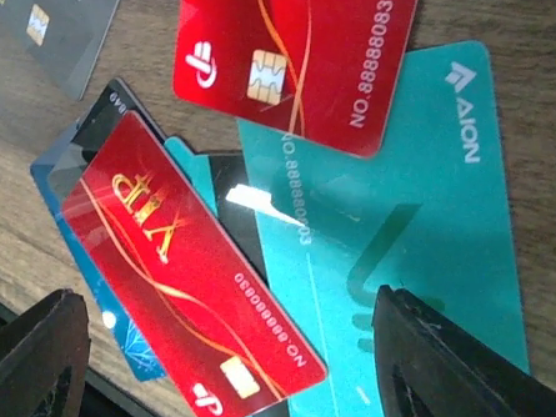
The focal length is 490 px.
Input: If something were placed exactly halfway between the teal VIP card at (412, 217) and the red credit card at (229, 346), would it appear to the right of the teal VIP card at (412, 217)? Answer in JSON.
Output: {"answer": "no"}
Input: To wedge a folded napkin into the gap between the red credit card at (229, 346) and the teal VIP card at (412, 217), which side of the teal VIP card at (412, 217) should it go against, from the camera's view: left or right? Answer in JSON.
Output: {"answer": "left"}
